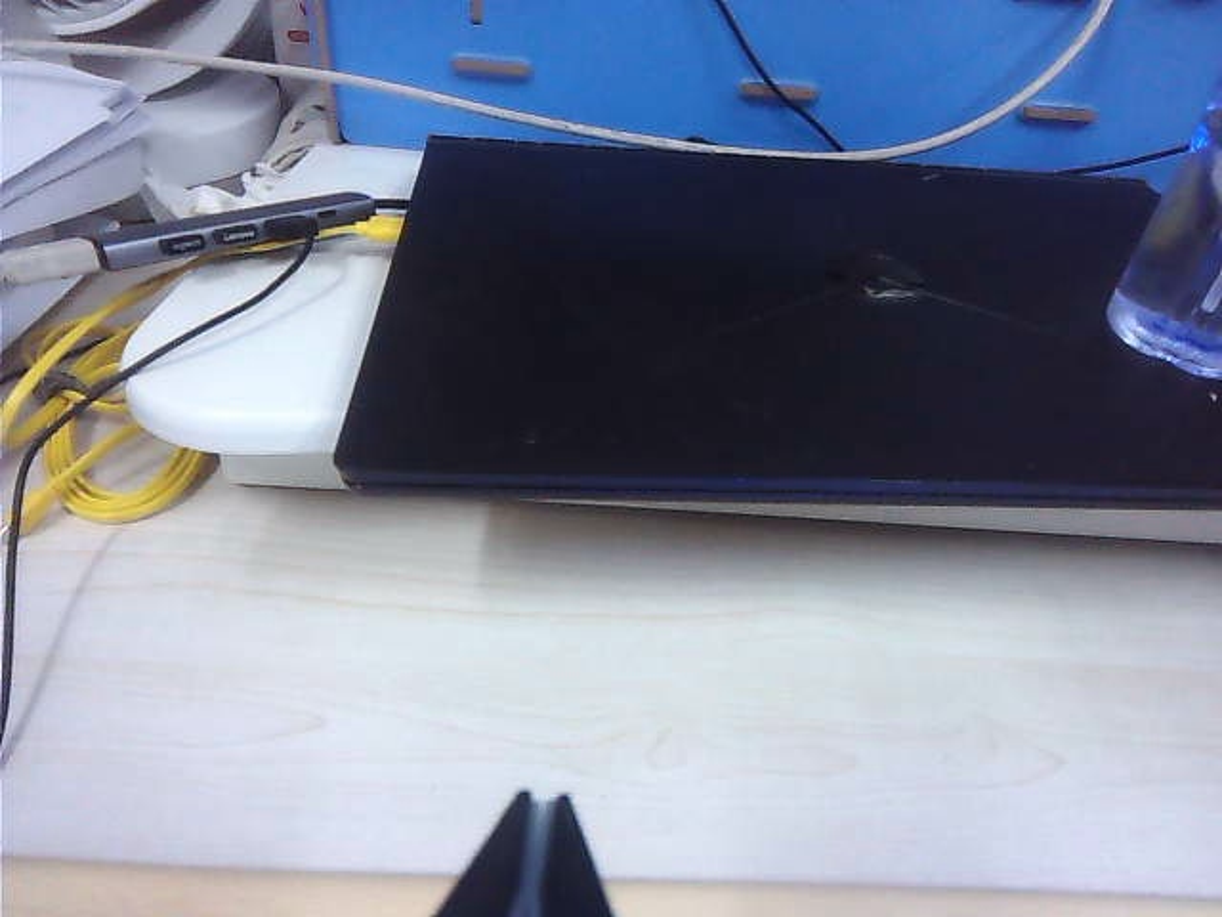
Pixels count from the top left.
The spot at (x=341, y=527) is 0.0 in above the tabletop.
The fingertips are 5.5 in off the tabletop.
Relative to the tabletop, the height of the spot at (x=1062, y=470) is 3.2 in.
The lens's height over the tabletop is 9.1 in.
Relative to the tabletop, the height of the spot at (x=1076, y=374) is 3.2 in.
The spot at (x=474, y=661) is 0.0 in above the tabletop.
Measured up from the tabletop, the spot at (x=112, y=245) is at 2.8 in.
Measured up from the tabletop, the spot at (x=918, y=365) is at 3.2 in.
